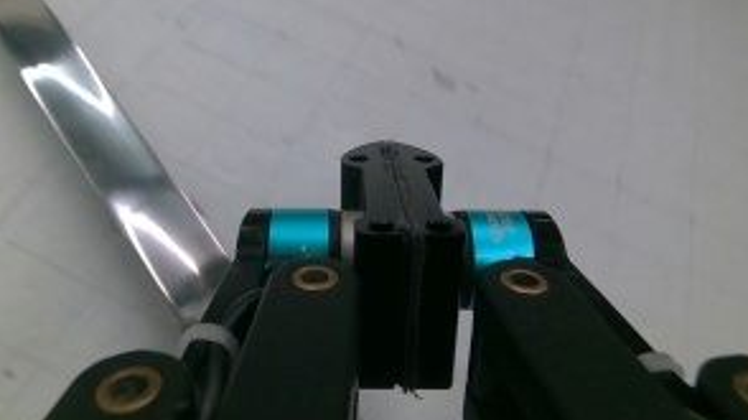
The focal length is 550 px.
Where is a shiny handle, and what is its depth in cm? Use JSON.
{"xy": [164, 225], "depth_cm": 12.9}
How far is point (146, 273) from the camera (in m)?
0.127
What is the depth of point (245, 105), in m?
0.166
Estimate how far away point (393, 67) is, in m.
0.186
